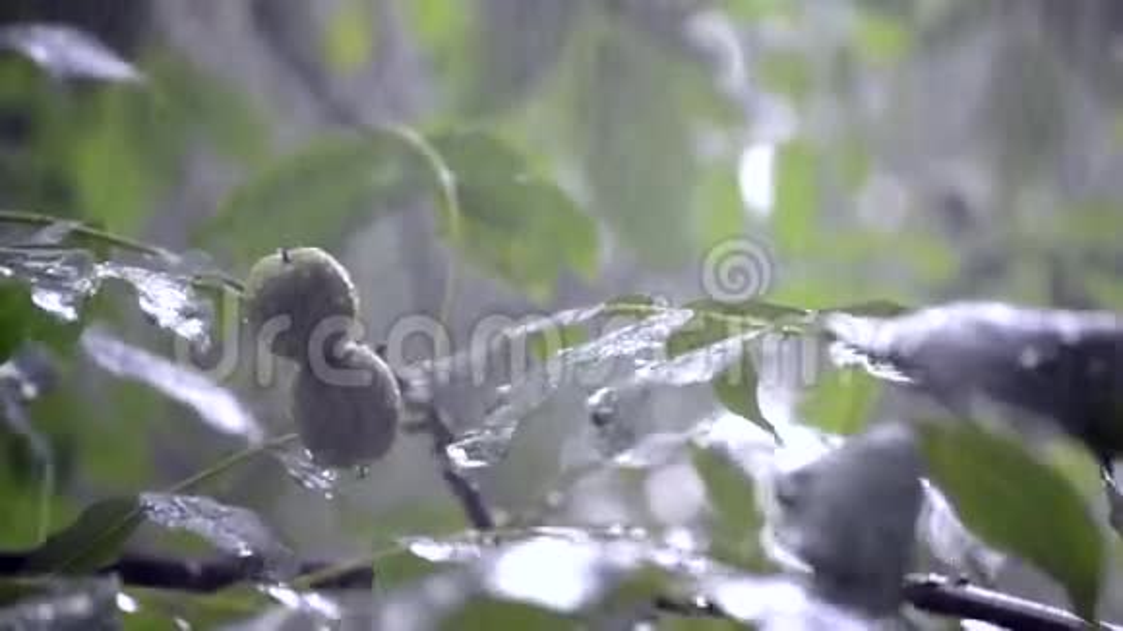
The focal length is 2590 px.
Operator: What's the distance to the spot at pixel (1067, 378) from the camera position? (in millimeters)
Robot: 731 millimeters
Operator: what's the real distance the green fruit at (347, 407) to the wet leaf at (163, 513)
(in millimeters)
Robot: 75 millimeters
Operator: i need the depth for the pair of green fruit hanging at (324, 357)
(in millimeters)
Robot: 925 millimeters
